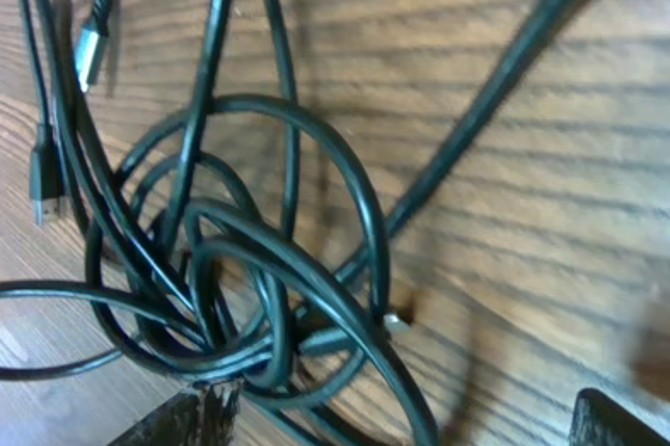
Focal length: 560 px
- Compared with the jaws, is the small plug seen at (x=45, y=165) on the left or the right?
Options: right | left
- left
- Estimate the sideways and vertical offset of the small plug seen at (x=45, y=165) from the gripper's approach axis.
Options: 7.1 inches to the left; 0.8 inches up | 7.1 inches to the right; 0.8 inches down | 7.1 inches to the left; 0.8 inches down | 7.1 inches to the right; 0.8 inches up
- 7.1 inches to the left; 0.8 inches down
